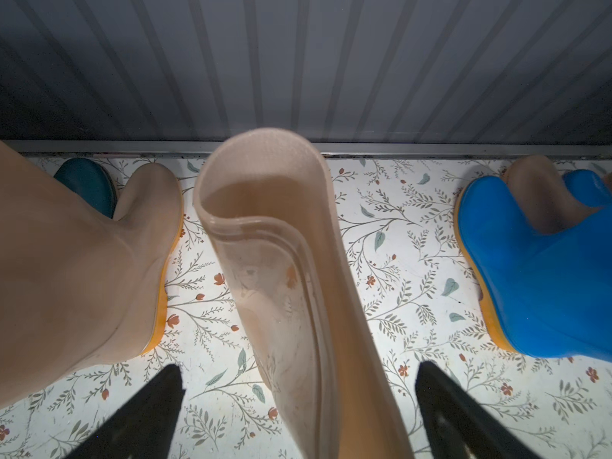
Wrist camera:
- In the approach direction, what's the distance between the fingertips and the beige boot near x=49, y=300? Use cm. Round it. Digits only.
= 8
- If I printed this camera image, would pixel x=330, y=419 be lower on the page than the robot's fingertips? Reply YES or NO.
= YES
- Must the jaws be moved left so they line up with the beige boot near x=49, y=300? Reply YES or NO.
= YES
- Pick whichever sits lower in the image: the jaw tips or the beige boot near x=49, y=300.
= the jaw tips
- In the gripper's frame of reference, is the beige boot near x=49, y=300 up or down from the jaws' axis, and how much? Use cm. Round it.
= down by 4
